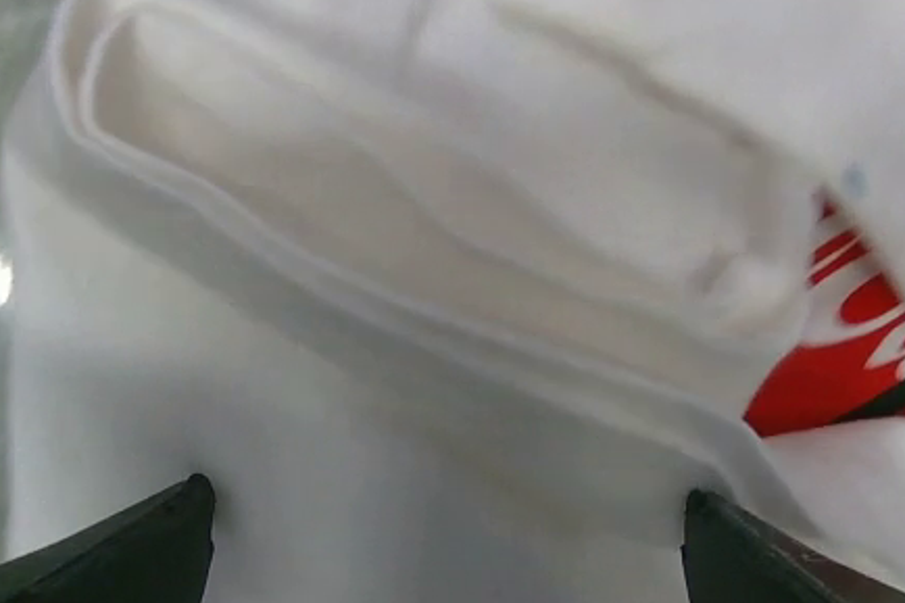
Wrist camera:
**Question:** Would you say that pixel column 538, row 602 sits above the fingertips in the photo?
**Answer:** no

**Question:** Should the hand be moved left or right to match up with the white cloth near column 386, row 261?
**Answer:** left

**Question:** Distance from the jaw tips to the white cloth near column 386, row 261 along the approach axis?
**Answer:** 30 millimetres

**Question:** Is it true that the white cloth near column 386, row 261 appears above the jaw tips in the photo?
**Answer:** yes

